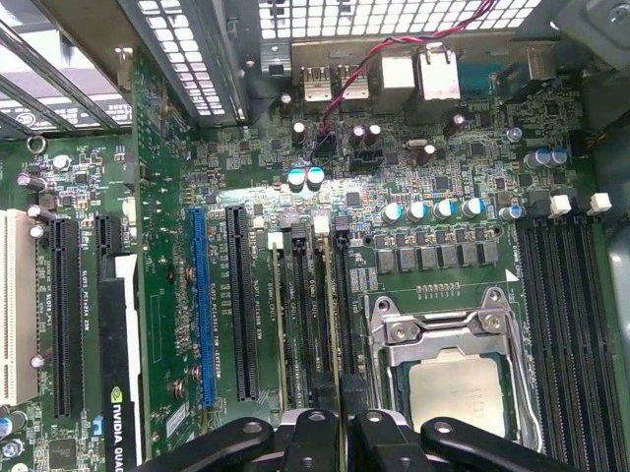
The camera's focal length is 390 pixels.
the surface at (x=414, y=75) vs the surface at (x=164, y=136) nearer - The surface at (x=164, y=136).
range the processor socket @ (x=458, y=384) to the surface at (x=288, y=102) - 15.7 centimetres.
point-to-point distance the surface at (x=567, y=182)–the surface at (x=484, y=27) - 9.3 centimetres.
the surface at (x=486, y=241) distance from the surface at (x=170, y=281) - 15.0 centimetres.
